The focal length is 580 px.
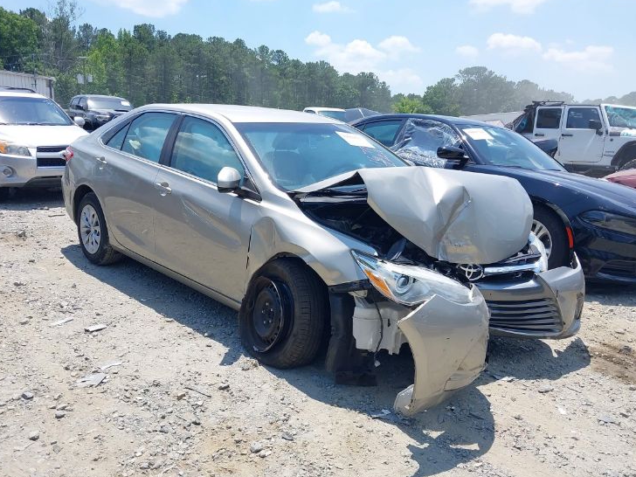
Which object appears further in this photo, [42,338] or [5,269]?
[5,269]

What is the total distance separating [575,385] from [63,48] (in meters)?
68.4

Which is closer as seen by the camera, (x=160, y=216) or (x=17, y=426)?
(x=17, y=426)

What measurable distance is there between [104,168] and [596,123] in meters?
12.1

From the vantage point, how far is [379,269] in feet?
10.6

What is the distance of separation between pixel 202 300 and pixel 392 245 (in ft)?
7.01

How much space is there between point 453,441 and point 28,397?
2.43 meters

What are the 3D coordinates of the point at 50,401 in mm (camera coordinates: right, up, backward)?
(-1550, -943, -3334)

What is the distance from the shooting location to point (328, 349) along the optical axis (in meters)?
3.59

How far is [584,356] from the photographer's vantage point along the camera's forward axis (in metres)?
4.45

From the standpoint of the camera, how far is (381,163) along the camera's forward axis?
15.4ft

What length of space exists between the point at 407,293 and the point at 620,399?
180 centimetres

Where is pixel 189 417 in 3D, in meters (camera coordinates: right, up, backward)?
(-0.72, -0.99, -3.22)

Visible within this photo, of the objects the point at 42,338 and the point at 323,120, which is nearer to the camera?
the point at 42,338

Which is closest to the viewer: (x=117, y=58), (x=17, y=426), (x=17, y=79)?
(x=17, y=426)

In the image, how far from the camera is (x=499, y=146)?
22.1 ft

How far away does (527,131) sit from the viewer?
14785mm

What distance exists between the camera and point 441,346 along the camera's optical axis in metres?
3.06

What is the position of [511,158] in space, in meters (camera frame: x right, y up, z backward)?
(2.18, 0.90, -6.59)

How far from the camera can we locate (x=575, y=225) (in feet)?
18.5

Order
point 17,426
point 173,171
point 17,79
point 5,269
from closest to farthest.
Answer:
1. point 17,426
2. point 173,171
3. point 5,269
4. point 17,79

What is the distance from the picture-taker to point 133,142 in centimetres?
531

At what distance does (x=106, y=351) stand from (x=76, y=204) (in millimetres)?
2478
